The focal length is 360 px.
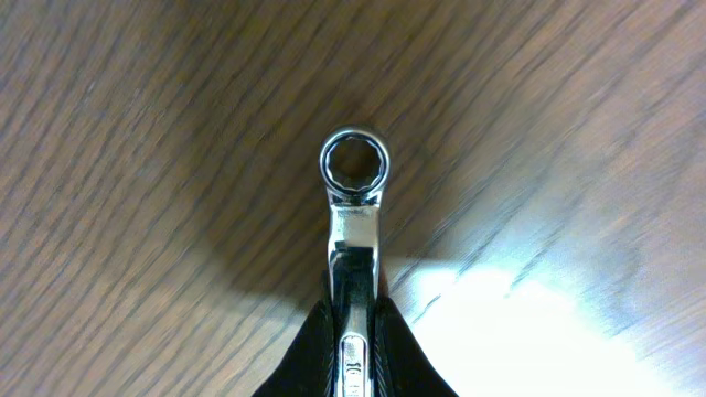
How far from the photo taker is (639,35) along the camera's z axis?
73mm

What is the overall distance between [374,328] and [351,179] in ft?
0.121

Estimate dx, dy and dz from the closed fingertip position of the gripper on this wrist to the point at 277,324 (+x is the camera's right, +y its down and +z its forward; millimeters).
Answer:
(-20, 1, 6)

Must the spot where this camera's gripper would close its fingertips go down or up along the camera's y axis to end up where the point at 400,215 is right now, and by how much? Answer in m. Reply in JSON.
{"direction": "up", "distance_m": 0.030}

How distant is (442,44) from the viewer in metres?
0.077

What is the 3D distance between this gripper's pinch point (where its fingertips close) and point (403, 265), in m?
0.022

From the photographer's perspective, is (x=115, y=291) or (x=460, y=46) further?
(x=115, y=291)

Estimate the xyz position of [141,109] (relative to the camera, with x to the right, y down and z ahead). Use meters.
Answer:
(-0.050, -0.021, 0.086)

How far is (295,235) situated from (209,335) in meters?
0.042

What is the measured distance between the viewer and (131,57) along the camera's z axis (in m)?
0.082

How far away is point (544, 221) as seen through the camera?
0.282 feet

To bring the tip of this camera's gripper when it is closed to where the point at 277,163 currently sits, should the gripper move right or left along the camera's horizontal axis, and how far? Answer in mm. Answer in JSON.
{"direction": "left", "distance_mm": 17}

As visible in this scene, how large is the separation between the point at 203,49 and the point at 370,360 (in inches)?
3.23

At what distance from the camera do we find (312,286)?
0.315 feet

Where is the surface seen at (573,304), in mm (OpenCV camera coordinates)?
(58, 28, 92)

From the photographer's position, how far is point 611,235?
8.6 centimetres

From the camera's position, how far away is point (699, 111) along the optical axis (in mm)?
77

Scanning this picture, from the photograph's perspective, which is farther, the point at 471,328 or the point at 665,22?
the point at 471,328

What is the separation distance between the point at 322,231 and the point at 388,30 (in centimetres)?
4.9

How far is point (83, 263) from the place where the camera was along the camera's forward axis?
3.92 inches

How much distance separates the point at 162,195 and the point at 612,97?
0.109m

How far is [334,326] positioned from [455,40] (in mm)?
70

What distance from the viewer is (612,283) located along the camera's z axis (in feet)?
0.293

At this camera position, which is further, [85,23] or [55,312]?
[55,312]

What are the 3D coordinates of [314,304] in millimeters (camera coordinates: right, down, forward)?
(-9, 29, 97)
